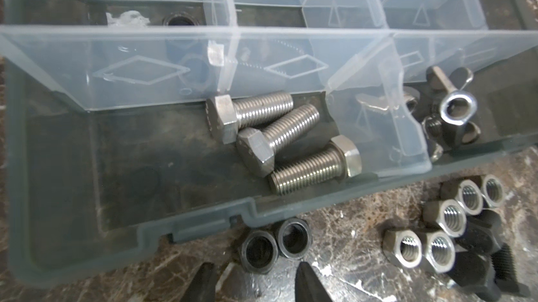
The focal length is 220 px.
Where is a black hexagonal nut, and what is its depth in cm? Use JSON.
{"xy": [481, 239], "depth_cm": 14.8}
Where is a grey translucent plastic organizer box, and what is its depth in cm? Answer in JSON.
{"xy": [123, 174], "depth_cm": 11.3}
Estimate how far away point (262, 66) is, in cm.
10.4
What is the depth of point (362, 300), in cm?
13.5
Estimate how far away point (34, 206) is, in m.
0.069
